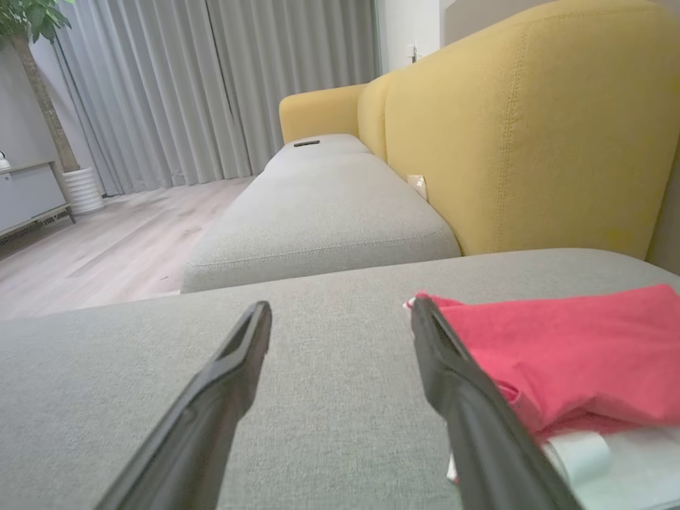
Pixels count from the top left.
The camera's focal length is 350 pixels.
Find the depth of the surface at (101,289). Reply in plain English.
I'd say 1.45 m.
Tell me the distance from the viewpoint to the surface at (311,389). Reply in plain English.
The surface at (311,389) sits about 0.25 m away.
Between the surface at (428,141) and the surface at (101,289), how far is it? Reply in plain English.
Looks like 1.42 m.
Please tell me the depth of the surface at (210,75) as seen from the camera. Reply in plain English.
Close to 3.42 m.
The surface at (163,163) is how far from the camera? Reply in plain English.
It's roughly 3.69 m from the lens.
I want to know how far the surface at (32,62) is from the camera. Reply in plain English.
Estimated at 2.75 m.
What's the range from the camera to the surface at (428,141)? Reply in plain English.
Its depth is about 0.90 m.
